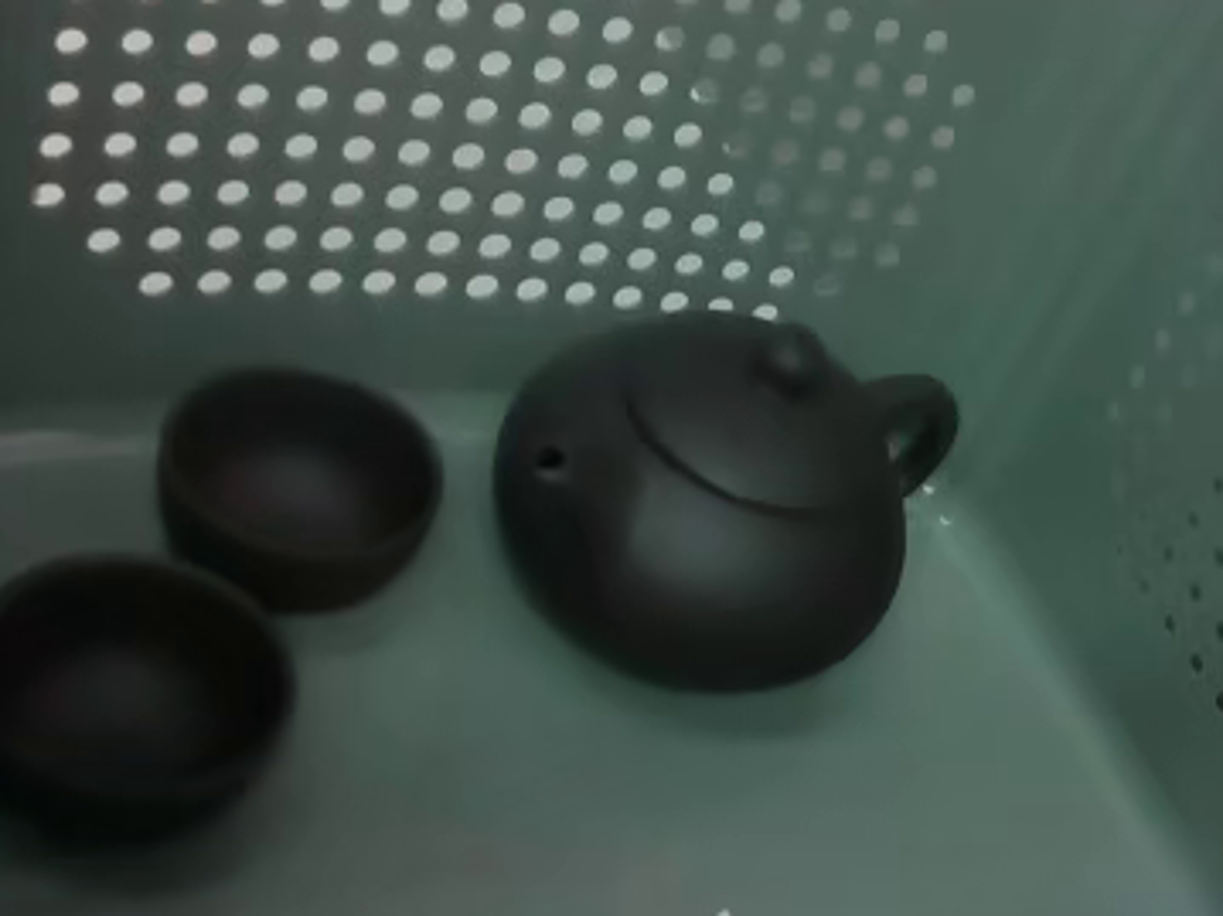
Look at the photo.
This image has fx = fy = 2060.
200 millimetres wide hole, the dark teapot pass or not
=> yes
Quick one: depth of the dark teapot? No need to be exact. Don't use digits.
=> three hundred seventy-two millimetres
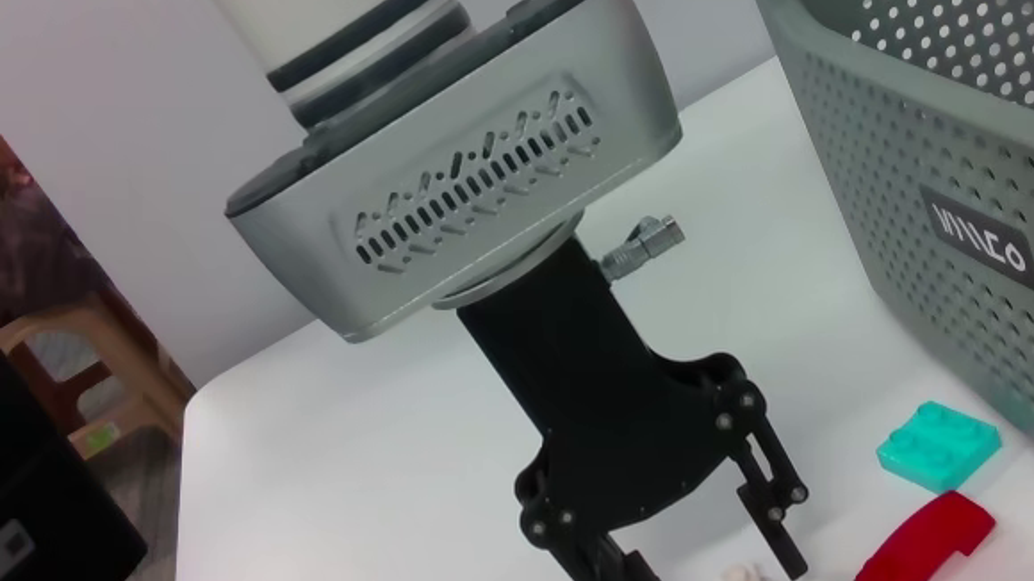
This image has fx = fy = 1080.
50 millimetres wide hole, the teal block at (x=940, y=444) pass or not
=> yes
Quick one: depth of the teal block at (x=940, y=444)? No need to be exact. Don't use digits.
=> three hundred eighty-nine millimetres
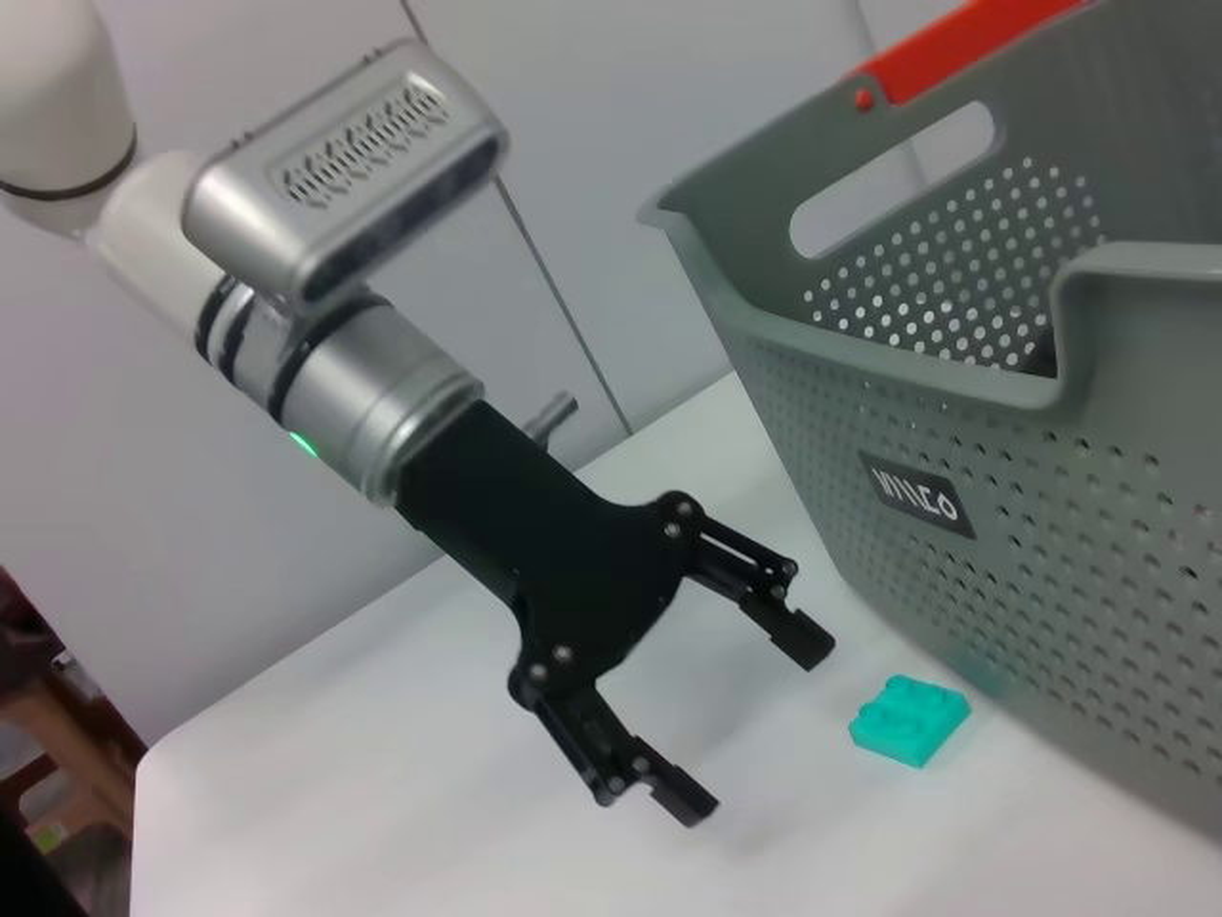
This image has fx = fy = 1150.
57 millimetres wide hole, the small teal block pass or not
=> yes
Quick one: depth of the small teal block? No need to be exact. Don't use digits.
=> four hundred eleven millimetres
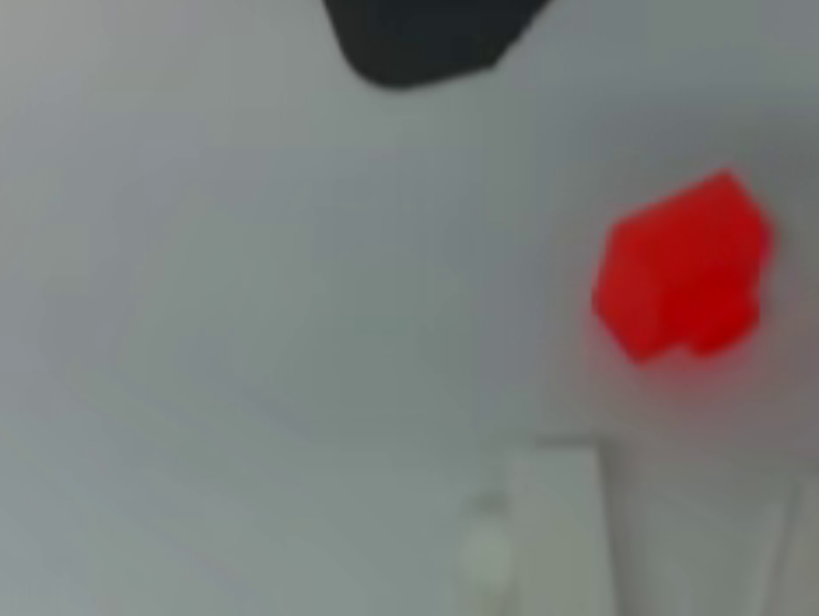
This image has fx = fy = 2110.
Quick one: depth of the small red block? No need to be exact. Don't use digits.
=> two hundred seventeen millimetres
